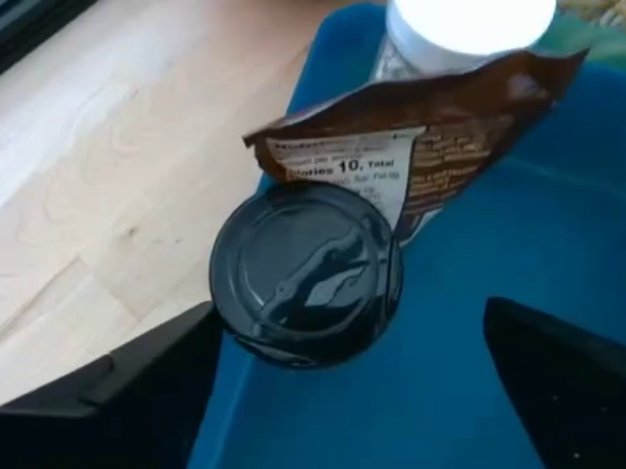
Operator: If I flick the spice jar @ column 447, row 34 sideways toward whichever left-or-right border of the image is farthest, does it go right or left?
Robot: left
Operator: Tallying items from right to left across the image, does the spice jar get tallied before the dark cap @ column 305, row 271?
Robot: yes
Operator: Suppose the gripper picks items starting from the bottom of the frame and working up. Which of the dark cap @ column 305, row 271 or the spice jar does it pick first?
Robot: the dark cap
